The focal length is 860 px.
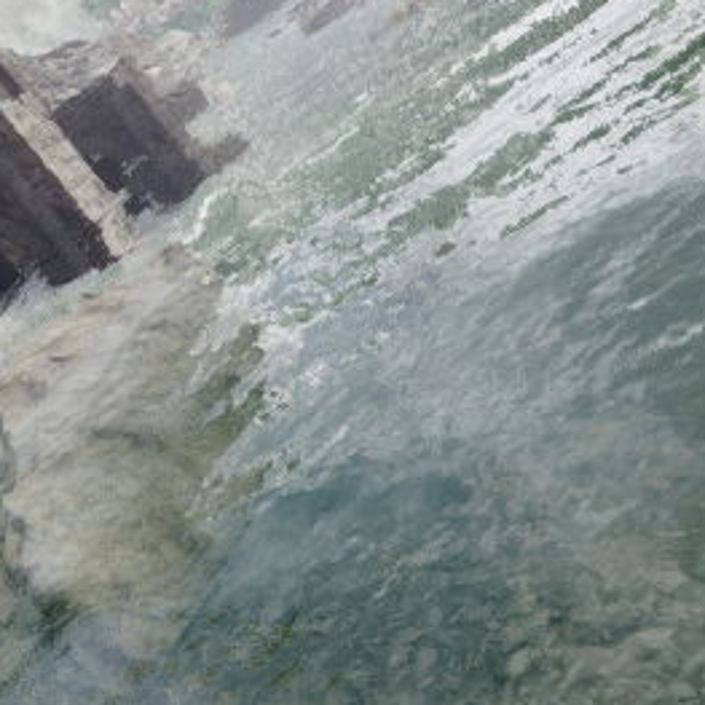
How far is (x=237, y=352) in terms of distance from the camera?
27.4 feet

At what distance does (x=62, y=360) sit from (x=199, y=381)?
8.94ft

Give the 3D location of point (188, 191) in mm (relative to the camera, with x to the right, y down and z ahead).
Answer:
(-4245, -4042, 22533)

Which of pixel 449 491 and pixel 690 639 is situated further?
pixel 449 491

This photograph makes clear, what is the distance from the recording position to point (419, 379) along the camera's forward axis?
7313 mm

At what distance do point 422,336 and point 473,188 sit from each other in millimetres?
3052

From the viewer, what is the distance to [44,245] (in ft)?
64.6

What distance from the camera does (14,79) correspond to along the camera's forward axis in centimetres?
2830

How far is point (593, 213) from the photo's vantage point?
871 centimetres

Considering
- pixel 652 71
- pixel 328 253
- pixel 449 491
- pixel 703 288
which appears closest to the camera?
pixel 449 491

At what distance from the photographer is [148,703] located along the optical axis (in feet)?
16.4

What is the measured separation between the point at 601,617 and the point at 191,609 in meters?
2.87

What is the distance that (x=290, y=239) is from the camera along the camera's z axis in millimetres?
11217

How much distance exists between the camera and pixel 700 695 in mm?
3510

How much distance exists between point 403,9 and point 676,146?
22321 millimetres

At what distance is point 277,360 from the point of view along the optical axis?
26.6ft

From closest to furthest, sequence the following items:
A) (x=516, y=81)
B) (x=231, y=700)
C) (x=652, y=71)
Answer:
(x=231, y=700)
(x=652, y=71)
(x=516, y=81)

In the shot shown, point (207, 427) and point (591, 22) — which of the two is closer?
point (207, 427)

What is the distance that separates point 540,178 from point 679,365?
5.17 metres

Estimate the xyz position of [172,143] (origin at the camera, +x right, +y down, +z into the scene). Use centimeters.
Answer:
(-577, -654, 2804)

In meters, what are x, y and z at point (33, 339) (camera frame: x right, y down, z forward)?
(-4.37, -0.14, 11.71)

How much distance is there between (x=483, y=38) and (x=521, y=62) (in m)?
4.54

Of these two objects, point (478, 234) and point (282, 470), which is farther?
point (478, 234)
